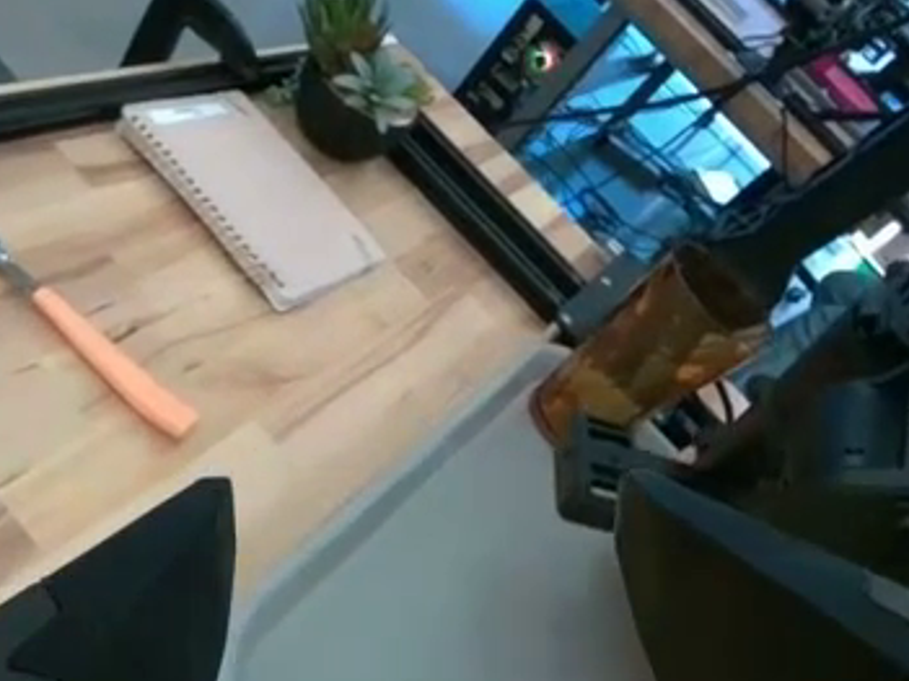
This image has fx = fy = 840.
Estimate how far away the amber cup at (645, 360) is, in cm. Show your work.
True size ≈ 7.4 cm
Endpoints: (606, 321), (683, 398)
Size in the image = √((683 − 606)² + (398 − 321)²) = 109 px
Depth = focal length × true size ÷ size in the image = 840 × 7.4 ÷ 109 = 57.0 cm
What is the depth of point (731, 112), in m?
1.80
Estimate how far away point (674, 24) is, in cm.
182.7
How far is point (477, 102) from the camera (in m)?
2.80
